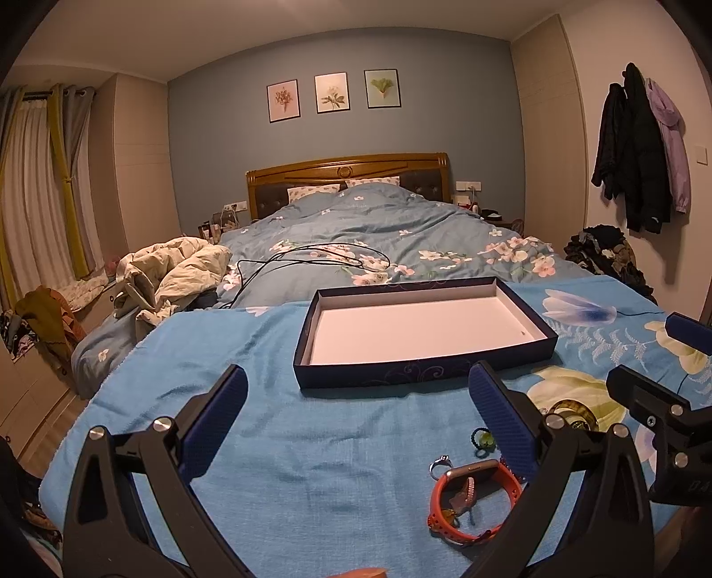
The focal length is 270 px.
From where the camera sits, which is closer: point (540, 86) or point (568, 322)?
point (568, 322)

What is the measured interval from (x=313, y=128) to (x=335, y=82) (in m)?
0.496

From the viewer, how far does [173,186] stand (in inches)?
91.39

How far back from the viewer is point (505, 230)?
1.083m

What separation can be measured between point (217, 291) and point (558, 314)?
0.913 metres

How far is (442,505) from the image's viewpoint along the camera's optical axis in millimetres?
140

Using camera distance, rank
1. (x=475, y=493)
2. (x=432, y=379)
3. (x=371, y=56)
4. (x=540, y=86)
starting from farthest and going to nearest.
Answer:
(x=371, y=56), (x=540, y=86), (x=432, y=379), (x=475, y=493)

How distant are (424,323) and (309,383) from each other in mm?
182

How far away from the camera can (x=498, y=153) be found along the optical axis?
7.066 ft

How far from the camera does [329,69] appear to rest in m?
1.897

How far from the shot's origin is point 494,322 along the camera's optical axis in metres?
0.351

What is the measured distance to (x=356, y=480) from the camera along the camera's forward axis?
16.9 cm

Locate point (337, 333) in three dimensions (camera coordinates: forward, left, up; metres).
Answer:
(0.366, 0.026, -0.063)

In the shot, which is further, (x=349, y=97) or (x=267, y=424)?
(x=349, y=97)

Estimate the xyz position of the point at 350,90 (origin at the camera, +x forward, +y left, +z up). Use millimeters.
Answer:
(1989, 64, 1755)

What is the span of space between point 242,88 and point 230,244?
1.809m

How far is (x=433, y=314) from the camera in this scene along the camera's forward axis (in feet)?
1.274
